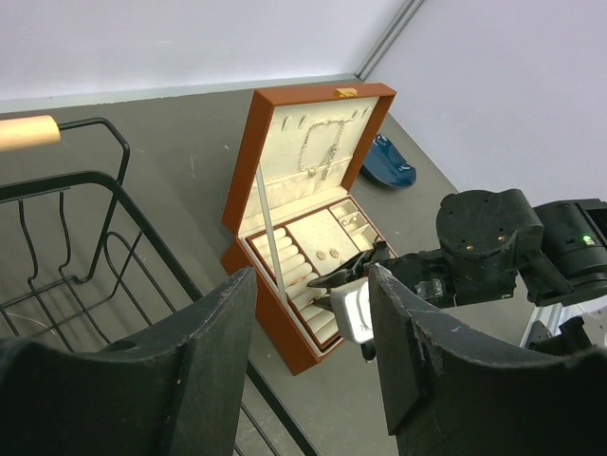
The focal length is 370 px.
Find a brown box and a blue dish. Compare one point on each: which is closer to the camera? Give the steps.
Brown box: at (310, 133), depth ~ 44.2 cm
Blue dish: at (386, 168), depth ~ 79.3 cm
Depths: 44.2 < 79.3
Closer: brown box
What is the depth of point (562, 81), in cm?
78.4
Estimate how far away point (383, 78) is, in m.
1.03
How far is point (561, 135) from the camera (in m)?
0.82
